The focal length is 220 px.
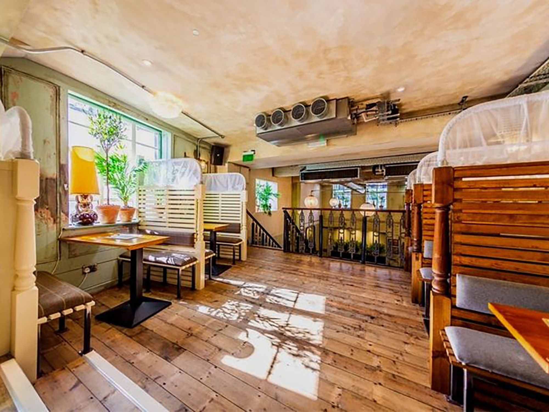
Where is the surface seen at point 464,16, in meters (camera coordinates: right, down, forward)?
(1.52, -1.52, 1.78)

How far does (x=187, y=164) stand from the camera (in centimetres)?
313

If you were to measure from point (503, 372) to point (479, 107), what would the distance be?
1.56 metres

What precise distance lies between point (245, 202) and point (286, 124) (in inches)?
72.1

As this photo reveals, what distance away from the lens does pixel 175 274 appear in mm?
3307

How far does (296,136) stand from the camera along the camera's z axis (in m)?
3.77

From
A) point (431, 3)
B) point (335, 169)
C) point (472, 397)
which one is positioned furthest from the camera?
point (335, 169)

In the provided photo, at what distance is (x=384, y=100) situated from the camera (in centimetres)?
321

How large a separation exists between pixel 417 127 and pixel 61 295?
483 cm

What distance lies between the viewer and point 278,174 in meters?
7.62

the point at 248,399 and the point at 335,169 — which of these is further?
the point at 335,169

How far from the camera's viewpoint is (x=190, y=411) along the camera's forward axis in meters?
1.31

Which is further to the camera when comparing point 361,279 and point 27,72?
point 361,279

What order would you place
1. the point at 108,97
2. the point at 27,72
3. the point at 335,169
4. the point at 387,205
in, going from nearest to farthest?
1. the point at 27,72
2. the point at 108,97
3. the point at 335,169
4. the point at 387,205

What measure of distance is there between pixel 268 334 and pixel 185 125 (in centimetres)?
395

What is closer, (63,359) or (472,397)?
(472,397)

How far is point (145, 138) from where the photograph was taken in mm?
4035

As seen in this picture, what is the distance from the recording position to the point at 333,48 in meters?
2.19

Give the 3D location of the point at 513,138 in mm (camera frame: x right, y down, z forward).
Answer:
(1533, -436, 1422)

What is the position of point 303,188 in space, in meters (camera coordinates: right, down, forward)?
(1.34, -0.82, 10.15)

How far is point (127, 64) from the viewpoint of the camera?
2.49 m

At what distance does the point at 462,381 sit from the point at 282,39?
9.67ft

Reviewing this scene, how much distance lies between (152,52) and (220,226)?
2693 mm
